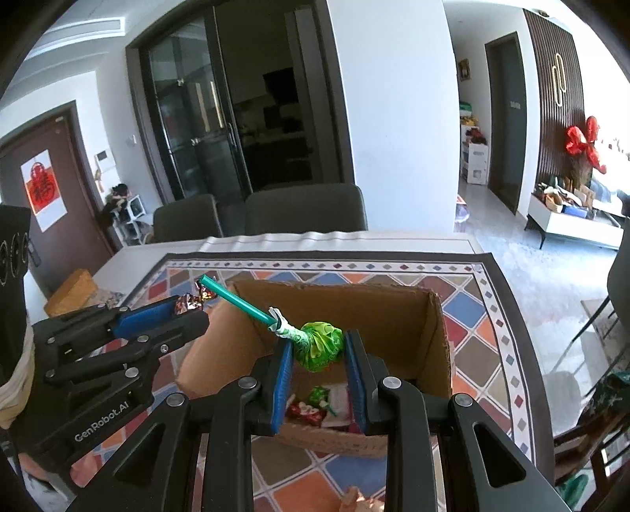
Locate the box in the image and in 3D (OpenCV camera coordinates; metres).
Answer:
(436,338), at (0.110, 0.063, 0.201)

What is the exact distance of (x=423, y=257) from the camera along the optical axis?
1.646 feet

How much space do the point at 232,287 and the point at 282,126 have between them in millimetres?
3392

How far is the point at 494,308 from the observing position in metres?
0.35

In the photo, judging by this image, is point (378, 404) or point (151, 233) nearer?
point (378, 404)

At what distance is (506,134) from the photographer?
1971mm

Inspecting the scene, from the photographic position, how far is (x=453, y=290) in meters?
0.41

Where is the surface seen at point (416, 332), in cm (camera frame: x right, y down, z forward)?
(11.3, 7.0, 25.8)

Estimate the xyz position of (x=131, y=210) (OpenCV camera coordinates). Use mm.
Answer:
(-1600, -520, 1580)

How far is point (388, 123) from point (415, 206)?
498 mm

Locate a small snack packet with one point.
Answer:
(354,498)

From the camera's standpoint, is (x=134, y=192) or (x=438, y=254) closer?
(x=438, y=254)

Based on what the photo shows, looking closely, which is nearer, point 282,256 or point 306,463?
point 306,463

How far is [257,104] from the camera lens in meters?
2.77

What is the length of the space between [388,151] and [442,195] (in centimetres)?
39.5

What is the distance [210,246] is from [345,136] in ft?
2.90

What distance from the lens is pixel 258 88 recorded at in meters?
2.60

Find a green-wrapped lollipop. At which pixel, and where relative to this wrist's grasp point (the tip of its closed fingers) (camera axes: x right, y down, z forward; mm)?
[321,344], offset (0, -4, -24)

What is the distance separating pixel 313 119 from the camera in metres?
1.28

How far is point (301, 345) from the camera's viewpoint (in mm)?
104
